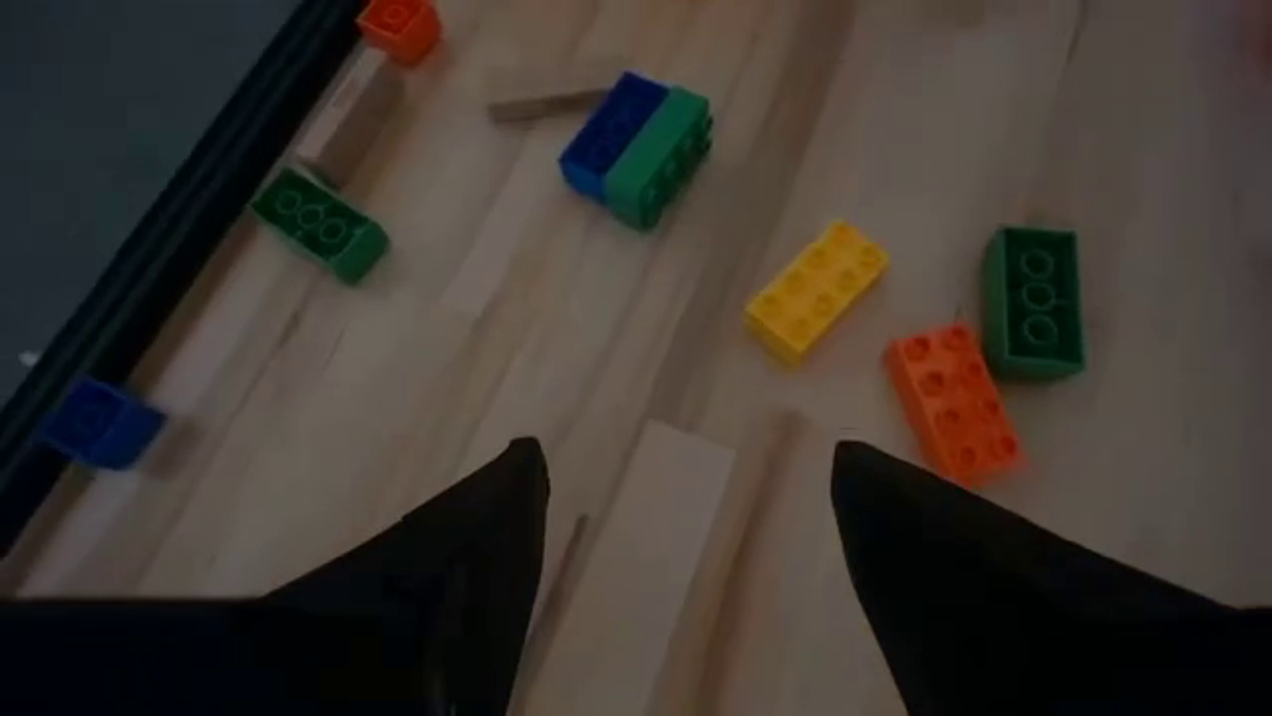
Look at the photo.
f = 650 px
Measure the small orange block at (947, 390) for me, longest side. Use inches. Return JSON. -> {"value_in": 2.5}
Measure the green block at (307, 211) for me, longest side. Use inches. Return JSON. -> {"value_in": 2.7}
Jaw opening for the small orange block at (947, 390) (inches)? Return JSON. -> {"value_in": 1.4}
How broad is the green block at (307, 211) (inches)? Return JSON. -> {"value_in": 1.2}
